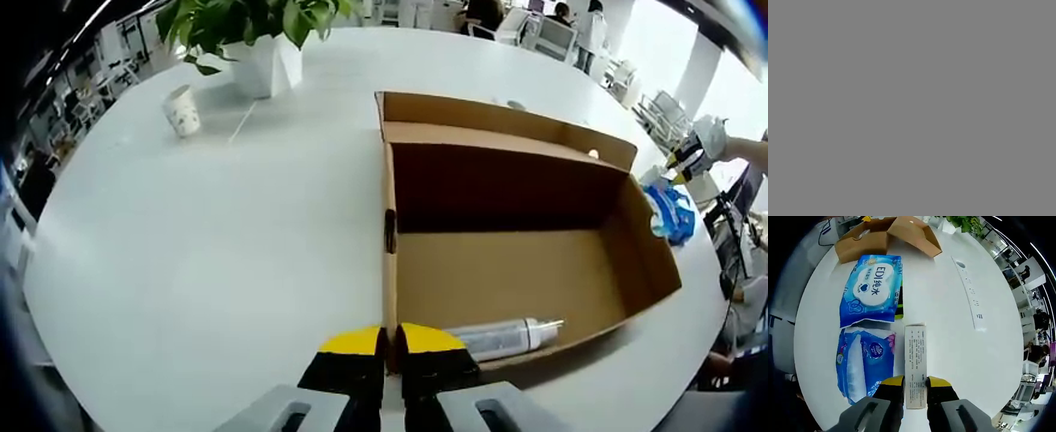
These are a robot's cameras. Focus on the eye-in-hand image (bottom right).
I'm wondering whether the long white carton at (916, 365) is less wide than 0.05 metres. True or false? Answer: true
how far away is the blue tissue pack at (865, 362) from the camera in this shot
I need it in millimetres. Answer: 97 millimetres
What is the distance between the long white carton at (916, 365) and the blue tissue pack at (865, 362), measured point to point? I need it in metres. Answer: 0.062 metres
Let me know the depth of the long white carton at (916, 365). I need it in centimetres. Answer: 11.0 centimetres
